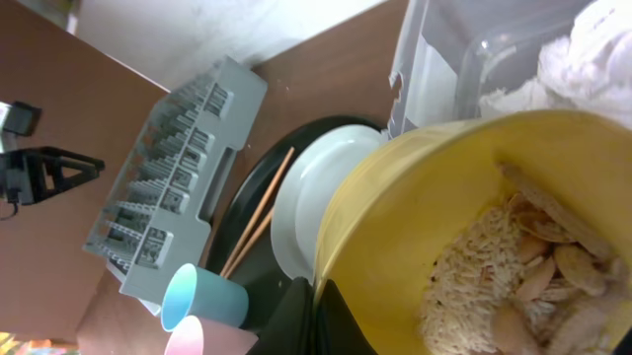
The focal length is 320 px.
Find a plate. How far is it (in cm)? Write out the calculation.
Pixel: (330, 158)
Edges: (280, 266), (350, 125)
Size in the image = sqrt((350 - 280)^2 + (266 - 125)^2) = 157 px
Physical size ≈ 18.4 cm
Depth = focal length * physical size / size in the image = 320 * 18.4 / 157 = 37.5 cm
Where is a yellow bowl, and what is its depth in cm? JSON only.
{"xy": [422, 186], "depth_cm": 13.3}
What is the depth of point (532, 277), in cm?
12.9
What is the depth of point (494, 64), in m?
0.30
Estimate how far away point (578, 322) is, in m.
0.12
